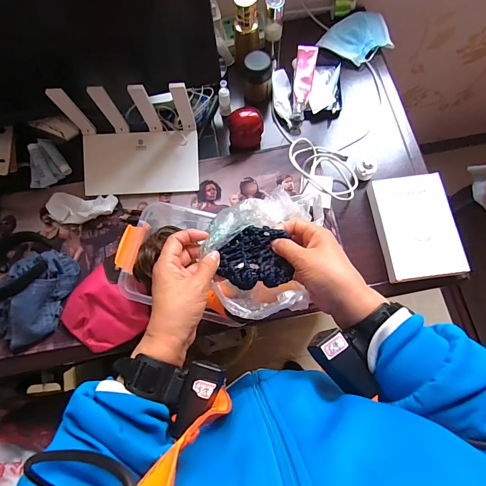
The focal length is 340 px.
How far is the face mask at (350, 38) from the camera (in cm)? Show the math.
Edges: (319, 48), (380, 14)
Real span: about 13.9 cm
Span in the image = sqrt((380 - 319)^2 + (48 - 14)^2) = 70 px
Depth = focal length * real span / span in the image = 340 * 13.9 / 70 = 67.5 cm
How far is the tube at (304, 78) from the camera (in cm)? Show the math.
Edges: (308, 45), (296, 121)
Real span: about 14.3 cm
Span in the image = sqrt((308 - 296)^2 + (121 - 45)^2) = 77 px
Depth = focal length * real span / span in the image = 340 * 14.3 / 77 = 63.1 cm
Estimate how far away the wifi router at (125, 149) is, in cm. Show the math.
Edges: (48, 97), (188, 97)
Real span: about 23.4 cm
Span in the image = 188 - 48 = 140 px
Depth = focal length * real span / span in the image = 340 * 23.4 / 140 = 56.8 cm
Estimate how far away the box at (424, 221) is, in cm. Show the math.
Edges: (404, 176), (430, 278)
Real span: about 17.0 cm
Span in the image = sqrt((430 - 404)^2 + (278 - 176)^2) = 105 px
Depth = focal length * real span / span in the image = 340 * 17.0 / 105 = 55.0 cm
